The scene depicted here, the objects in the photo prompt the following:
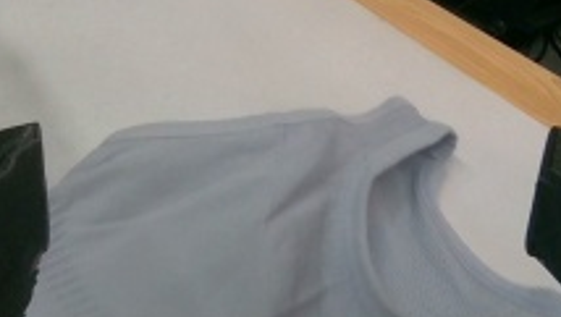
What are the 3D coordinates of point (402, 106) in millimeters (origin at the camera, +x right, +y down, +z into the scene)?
(75, -33, 364)

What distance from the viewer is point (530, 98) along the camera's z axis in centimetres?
47.2

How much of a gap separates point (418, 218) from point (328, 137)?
73 mm

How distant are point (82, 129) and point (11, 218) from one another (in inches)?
11.73

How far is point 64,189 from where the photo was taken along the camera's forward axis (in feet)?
0.899

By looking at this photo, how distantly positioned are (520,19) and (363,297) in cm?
146.7

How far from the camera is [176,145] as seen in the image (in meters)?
0.291

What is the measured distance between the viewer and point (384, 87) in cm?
42.7

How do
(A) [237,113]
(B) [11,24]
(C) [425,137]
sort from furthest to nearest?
1. (B) [11,24]
2. (A) [237,113]
3. (C) [425,137]

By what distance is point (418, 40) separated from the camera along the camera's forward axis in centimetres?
51.7

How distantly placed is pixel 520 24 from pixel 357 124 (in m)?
1.389

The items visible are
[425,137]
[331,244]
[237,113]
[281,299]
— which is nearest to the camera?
[281,299]

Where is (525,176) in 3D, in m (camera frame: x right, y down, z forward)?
(0.153, 0.011, 0.375)

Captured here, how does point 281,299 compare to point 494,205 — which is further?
point 494,205

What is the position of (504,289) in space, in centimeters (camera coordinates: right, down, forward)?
(11.1, 6.5, 29.9)

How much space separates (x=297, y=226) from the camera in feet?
0.905

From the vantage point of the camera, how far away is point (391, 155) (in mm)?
322

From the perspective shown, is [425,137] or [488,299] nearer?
[488,299]

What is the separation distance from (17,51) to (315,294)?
11.52 inches

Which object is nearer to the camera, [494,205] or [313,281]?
[313,281]

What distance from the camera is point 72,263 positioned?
0.255 m

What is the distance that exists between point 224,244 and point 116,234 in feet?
0.168

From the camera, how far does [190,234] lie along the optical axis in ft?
0.877
